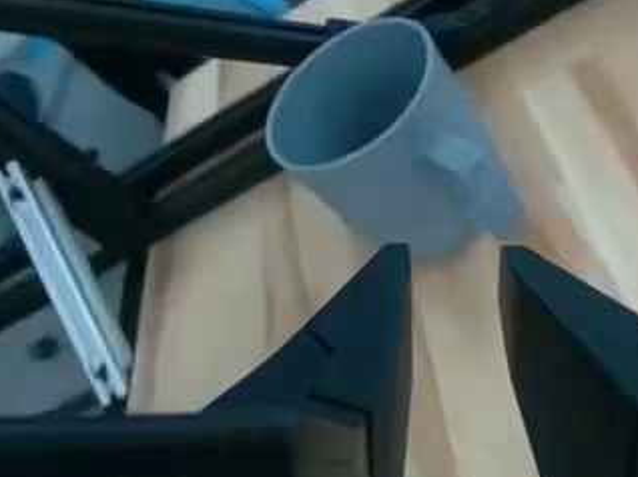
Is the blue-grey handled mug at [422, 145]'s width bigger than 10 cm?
no
